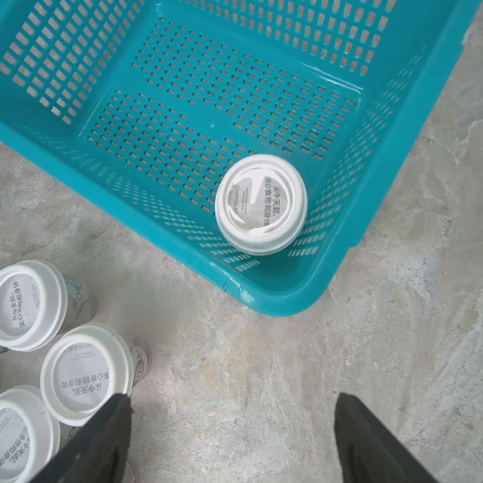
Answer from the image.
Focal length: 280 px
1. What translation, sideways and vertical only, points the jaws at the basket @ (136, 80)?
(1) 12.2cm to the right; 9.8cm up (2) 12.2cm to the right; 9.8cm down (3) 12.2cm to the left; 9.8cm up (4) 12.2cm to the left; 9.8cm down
(3)
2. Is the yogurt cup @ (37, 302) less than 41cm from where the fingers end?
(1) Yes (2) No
(1)
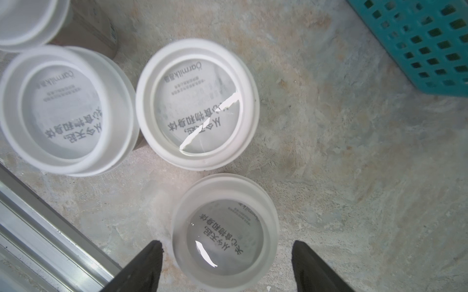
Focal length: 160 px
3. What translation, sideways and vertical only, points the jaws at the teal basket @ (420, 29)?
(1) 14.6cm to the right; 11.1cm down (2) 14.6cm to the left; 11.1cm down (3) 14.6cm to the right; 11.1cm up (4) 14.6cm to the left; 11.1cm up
(3)
